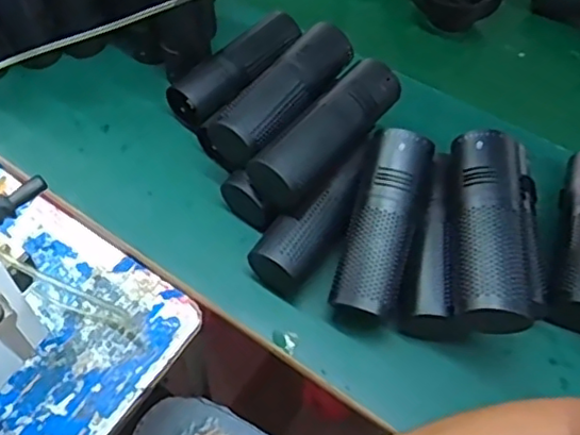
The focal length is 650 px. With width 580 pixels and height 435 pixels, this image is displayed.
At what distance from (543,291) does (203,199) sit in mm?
310

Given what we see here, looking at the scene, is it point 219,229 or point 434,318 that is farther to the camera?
point 219,229

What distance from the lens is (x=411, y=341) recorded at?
0.591m

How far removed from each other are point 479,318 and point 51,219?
0.411 meters

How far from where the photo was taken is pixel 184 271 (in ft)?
1.997

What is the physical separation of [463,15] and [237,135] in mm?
351

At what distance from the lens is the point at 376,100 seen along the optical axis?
59.8 centimetres

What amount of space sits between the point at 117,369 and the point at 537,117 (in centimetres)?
56.4

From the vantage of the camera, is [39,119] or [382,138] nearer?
[382,138]

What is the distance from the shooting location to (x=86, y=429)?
548 mm

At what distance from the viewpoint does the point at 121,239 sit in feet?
2.062

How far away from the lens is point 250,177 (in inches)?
23.18

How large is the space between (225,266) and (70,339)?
0.517ft

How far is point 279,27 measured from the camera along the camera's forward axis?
68.6 cm

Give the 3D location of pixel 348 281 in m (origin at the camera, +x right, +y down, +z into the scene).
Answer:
(0.046, 0.052, 0.565)

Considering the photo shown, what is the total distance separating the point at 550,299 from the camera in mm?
573

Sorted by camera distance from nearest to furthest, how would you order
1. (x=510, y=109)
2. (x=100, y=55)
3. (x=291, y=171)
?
(x=291, y=171) → (x=100, y=55) → (x=510, y=109)

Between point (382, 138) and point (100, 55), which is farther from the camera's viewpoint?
point (100, 55)

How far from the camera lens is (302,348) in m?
0.584

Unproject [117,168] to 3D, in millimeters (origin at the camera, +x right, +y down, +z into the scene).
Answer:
(-184, -52, 669)

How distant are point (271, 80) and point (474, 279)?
0.240 m

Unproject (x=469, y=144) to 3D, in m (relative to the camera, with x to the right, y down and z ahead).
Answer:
(0.150, -0.064, 0.579)

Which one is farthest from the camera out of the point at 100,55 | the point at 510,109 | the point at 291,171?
the point at 510,109
